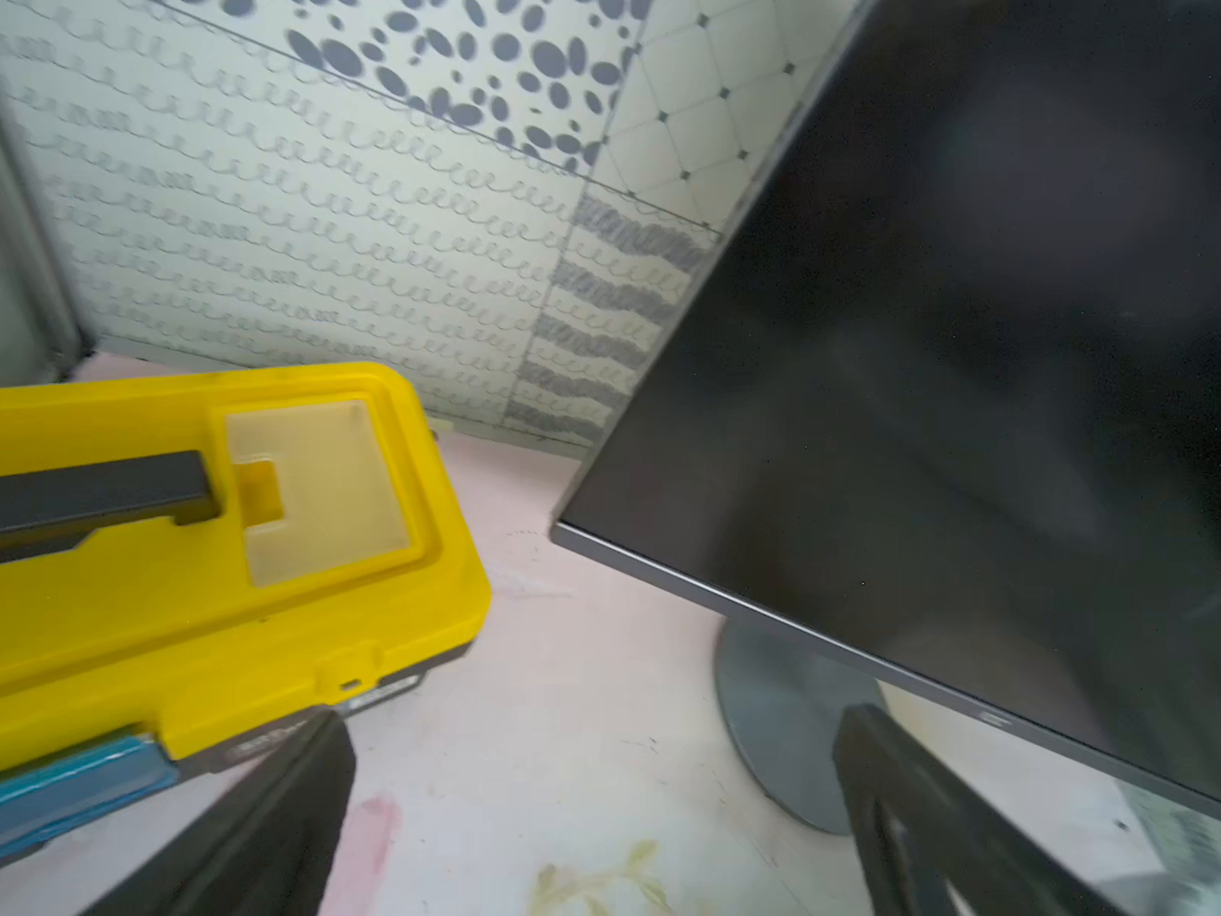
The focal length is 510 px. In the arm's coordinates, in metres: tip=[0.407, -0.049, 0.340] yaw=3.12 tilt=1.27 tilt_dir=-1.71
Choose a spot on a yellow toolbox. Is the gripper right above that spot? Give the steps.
Yellow toolbox: pixel (111, 555)
Spot straight below the gripper: (414, 915)
Offset right in the image ≈ -0.159 m
Offset up in the image ≈ 0.087 m
Image right, in the arm's axes = (cos(yaw), sin(yaw)) = (cos(3.12), sin(3.12)) = (-1.000, 0.022)
Image up, in the arm's axes = (-sin(yaw), cos(yaw)) = (-0.022, -1.000)
Move = offset right × image right + offset up × image up = -0.159 × (-1.000, 0.022) + 0.087 × (-0.022, -1.000) = (0.157, -0.090) m
Goal = tip + move = (0.407, -0.049) + (0.157, -0.090) = (0.564, -0.139) m
Distance to move = √(0.157² + (-0.090)²) = 0.181 m
Lined up (within 0.02 m)? 0.181 ≥ 0.02, so no
